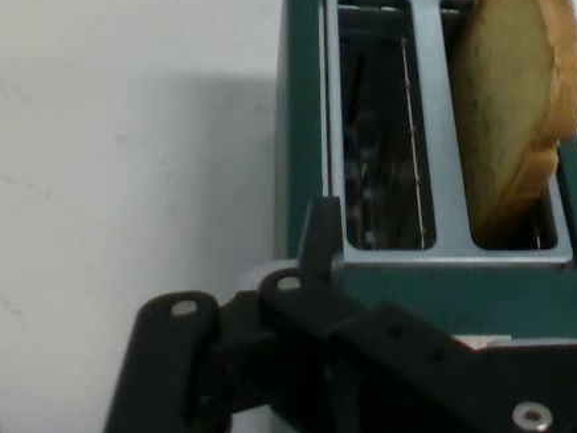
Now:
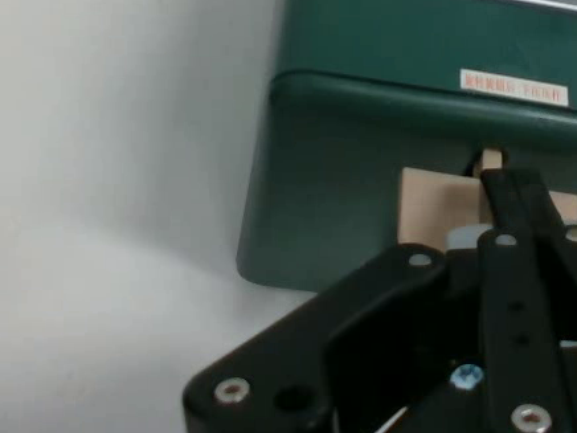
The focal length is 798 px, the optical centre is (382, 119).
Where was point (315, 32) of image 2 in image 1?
hidden
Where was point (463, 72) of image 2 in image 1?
hidden
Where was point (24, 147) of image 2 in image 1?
[75, 376]
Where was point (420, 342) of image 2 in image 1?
out of view
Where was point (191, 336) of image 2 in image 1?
out of view
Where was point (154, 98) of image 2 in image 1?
hidden
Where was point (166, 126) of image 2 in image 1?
hidden
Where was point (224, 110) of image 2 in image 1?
hidden
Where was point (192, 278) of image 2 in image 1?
out of view
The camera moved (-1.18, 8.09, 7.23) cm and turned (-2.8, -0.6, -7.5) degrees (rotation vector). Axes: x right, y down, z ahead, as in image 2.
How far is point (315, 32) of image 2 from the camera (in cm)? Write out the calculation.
Same point in image 1: hidden, so can't triangulate
Depth ≈ 22.4 cm
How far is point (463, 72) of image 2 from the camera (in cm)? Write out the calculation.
Same point in image 1: hidden, so can't triangulate
Depth ≈ 22.6 cm
